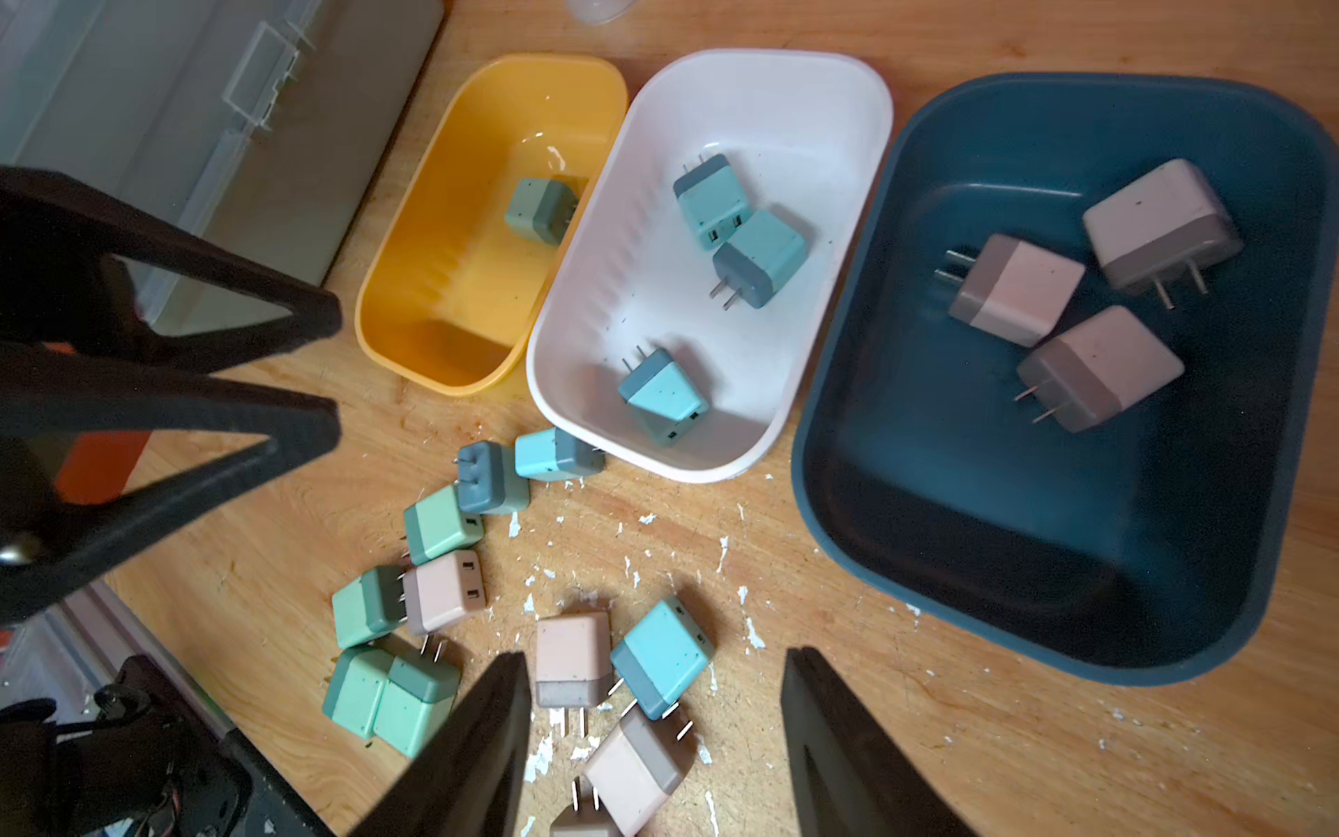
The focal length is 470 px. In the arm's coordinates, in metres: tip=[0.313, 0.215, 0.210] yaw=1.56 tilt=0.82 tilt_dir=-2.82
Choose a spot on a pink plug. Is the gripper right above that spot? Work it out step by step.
Pink plug: pixel (572, 656)
Spot straight below the gripper: (767, 606)
Error right in the image ≈ -0.110 m
Error up in the image ≈ -0.028 m
Image right, in the arm's axes = (cos(yaw), sin(yaw)) = (cos(1.56), sin(1.56)) = (0.011, 1.000)
Image up, in the arm's axes = (-sin(yaw), cos(yaw)) = (-1.000, 0.011)
Move = error right · image right + error up · image up = -0.110 · (0.011, 1.000) + (-0.028) · (-1.000, 0.011) = (0.027, -0.110) m
New position = tip + move = (0.313, 0.215) + (0.027, -0.110) = (0.340, 0.105) m
Length of the move = √(0.027² + (-0.110)²) = 0.113 m
Lined up (within 0.02 m)? 0.113 ≥ 0.02, so no
